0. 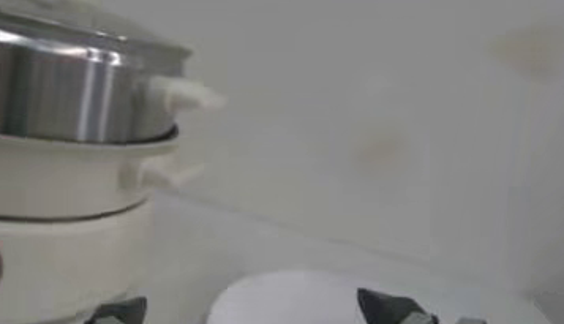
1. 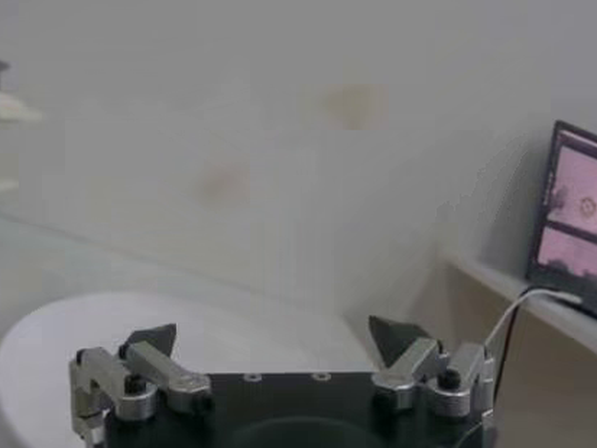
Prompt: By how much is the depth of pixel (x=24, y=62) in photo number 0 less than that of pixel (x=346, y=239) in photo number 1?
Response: 475 mm.

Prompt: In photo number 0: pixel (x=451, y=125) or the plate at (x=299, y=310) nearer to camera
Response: The plate at (x=299, y=310).

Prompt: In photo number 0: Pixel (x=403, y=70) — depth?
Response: About 720 mm.

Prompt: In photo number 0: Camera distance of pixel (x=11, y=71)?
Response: About 301 mm.

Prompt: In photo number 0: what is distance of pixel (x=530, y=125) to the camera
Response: About 728 mm.

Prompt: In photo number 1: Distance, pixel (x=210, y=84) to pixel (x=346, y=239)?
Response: About 320 mm.

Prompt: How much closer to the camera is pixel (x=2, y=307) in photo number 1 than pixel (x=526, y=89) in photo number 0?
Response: 287 mm.

